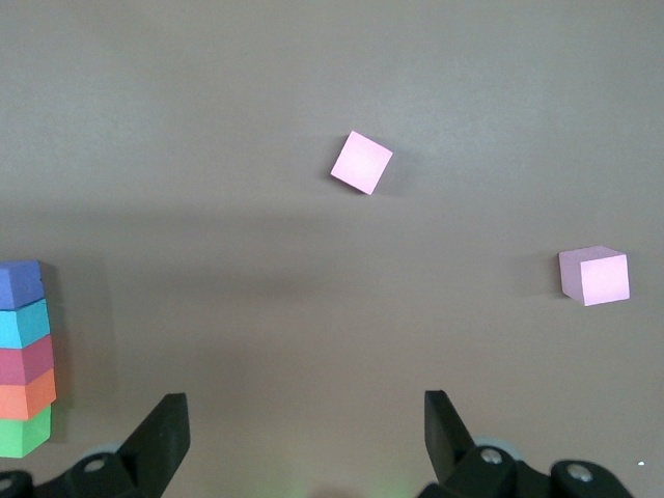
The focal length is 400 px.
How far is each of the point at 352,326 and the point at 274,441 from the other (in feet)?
0.799

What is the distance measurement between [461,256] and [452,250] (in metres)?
0.016

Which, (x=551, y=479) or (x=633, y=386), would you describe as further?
(x=633, y=386)

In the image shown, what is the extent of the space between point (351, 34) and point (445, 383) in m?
0.530

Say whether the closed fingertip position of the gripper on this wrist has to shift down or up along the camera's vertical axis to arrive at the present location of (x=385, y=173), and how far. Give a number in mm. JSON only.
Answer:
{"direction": "up", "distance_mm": 169}

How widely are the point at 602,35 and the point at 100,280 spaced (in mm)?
797

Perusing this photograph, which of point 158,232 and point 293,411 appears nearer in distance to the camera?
point 158,232

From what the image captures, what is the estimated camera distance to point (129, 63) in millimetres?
558

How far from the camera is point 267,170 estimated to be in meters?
0.578

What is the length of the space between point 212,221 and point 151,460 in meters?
0.505

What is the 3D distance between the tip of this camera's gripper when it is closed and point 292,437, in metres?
0.561

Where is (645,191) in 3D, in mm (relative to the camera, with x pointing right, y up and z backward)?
(437, 83, -557)

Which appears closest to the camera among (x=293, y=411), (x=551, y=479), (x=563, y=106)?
(x=551, y=479)

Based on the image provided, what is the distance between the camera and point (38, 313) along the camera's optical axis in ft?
2.053

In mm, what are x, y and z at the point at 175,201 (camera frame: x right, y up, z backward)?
(-235, 73, -594)

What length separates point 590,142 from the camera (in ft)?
1.798

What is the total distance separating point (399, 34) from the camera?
20.99 inches

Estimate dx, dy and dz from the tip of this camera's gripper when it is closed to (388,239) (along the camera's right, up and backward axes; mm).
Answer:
(90, 77, -425)

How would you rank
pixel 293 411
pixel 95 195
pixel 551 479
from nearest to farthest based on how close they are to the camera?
1. pixel 551 479
2. pixel 95 195
3. pixel 293 411

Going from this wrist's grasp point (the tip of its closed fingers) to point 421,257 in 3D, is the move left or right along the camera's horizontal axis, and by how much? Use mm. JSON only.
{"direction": "right", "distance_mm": 139}

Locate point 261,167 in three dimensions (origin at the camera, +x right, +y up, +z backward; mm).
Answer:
(-104, 120, -578)

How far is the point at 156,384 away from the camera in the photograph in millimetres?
656

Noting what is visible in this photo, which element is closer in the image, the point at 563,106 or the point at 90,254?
the point at 563,106

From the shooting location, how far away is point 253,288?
2.016 feet

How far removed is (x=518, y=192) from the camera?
566 mm

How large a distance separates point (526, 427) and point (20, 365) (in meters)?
0.787

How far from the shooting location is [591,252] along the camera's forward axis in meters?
0.554
